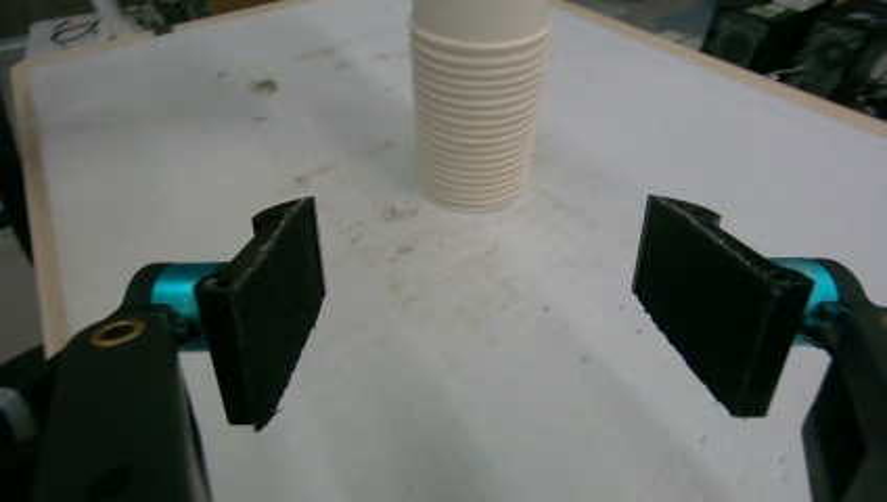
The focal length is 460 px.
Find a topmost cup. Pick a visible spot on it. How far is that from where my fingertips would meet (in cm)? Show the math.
Where the fingertips would meet: at (479, 276), depth ≈ 11.2 cm
Topmost cup: at (471, 21), depth ≈ 20.2 cm
Ahead = object depth - fingertip depth = 20.2 - 11.2 = 9.0 cm
Right of the fingertips ≈ 0.4 cm
Down from the fingertips ≈ -10.8 cm
Total distance = √(ahead² + right² + down²) = √(9.0² + 0.4² + (-10.8)²) = 14.1 cm
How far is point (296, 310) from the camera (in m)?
0.10
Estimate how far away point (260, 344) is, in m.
0.08
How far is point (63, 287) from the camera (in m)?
0.24
